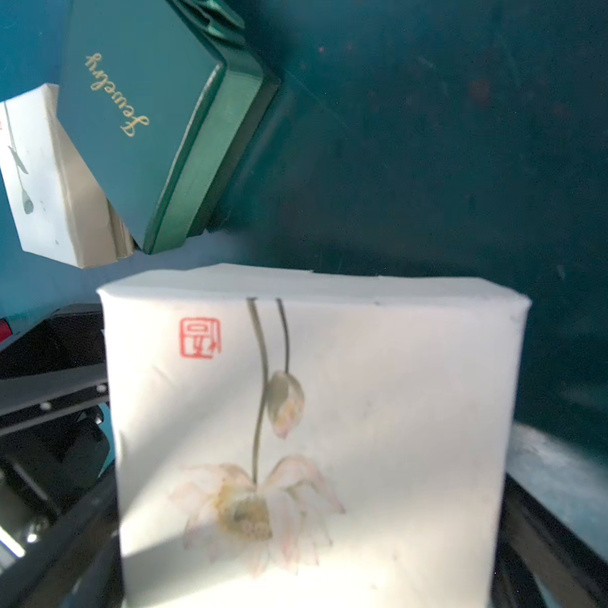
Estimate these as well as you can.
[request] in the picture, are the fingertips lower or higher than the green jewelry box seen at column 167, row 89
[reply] lower
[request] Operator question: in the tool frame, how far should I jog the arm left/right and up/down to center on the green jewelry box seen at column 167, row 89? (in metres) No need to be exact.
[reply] left: 0.05, up: 0.09
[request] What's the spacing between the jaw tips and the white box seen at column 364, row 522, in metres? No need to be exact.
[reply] 0.03
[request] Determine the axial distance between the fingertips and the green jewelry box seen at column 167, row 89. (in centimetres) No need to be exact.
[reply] 7
